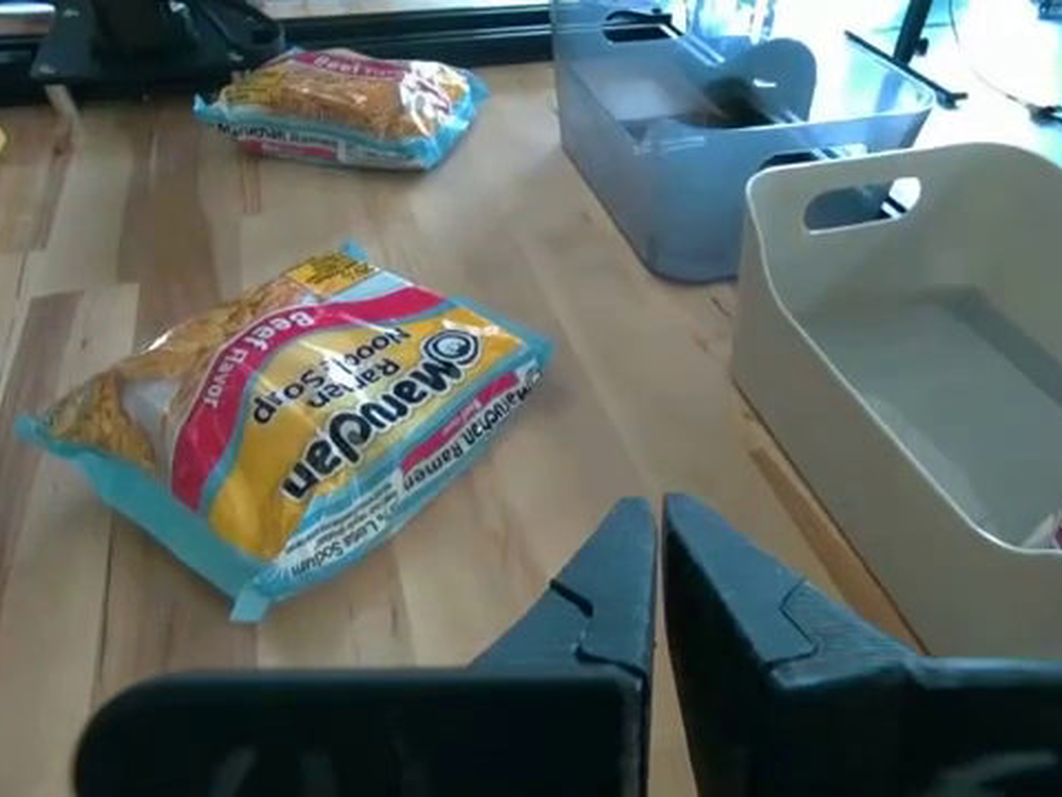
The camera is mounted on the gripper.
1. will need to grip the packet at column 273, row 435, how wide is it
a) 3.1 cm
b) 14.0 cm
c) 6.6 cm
b)
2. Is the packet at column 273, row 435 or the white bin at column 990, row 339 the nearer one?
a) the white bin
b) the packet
b)
